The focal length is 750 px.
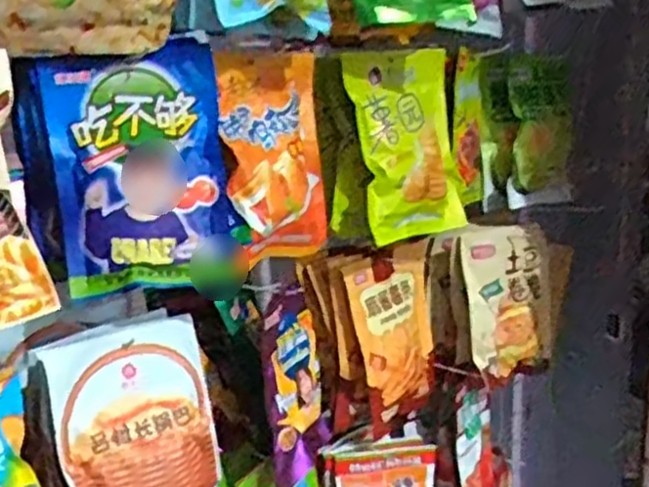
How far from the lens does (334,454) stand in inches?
39.71

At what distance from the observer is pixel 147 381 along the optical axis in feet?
2.430

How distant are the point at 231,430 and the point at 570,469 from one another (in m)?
0.871

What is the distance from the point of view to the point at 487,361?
3.580ft

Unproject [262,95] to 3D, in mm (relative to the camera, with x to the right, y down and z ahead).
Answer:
(-68, -163, 834)

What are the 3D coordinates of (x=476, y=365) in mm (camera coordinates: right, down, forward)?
(223, 178, 1094)

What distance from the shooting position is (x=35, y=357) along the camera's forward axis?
683 millimetres

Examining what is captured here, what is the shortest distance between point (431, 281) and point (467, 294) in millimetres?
63

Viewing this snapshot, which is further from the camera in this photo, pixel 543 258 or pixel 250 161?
pixel 543 258

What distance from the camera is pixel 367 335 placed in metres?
0.971

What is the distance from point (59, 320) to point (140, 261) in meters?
0.175

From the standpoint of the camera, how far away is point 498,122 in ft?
3.601

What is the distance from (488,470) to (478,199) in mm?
416

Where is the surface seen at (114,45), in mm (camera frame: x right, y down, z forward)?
(-187, -177, 683)

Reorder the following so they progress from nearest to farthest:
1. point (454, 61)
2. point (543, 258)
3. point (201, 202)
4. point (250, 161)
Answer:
1. point (201, 202)
2. point (250, 161)
3. point (454, 61)
4. point (543, 258)

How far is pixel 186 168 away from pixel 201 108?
0.059 metres

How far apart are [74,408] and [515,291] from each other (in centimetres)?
66.9

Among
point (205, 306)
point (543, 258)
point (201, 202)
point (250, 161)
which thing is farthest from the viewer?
point (543, 258)

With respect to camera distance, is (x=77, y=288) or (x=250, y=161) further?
(x=250, y=161)

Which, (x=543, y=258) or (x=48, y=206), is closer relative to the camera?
(x=48, y=206)

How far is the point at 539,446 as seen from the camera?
150.0 centimetres

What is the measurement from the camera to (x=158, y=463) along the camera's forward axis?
0.721 metres

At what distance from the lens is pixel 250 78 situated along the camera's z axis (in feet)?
2.708
